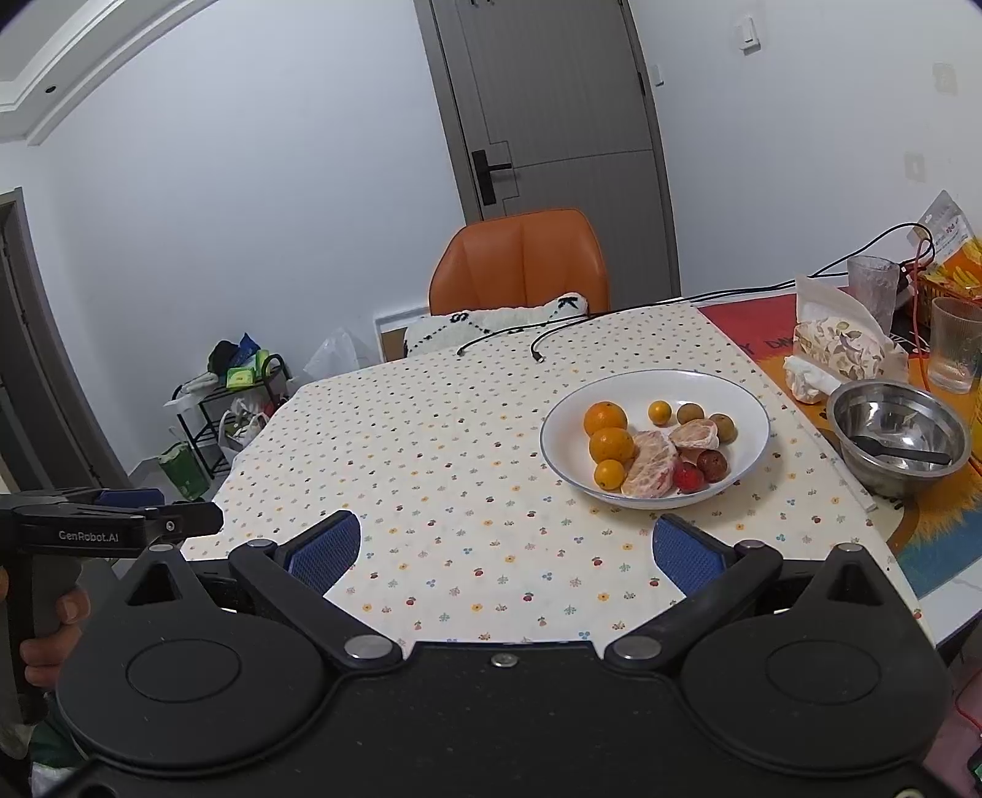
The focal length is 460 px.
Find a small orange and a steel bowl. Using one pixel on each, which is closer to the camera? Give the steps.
Small orange: pixel (605, 414), depth ≈ 42.2 cm
Steel bowl: pixel (895, 414), depth ≈ 31.7 cm
Comparison: 31.7 < 42.2
Closer to the camera: steel bowl
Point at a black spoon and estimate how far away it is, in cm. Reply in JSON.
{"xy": [898, 453], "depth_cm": 29.8}
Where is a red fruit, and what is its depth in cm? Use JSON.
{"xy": [690, 480], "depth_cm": 33.9}
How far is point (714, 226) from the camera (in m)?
1.45
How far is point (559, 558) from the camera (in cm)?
33.1
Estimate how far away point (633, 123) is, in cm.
162.8
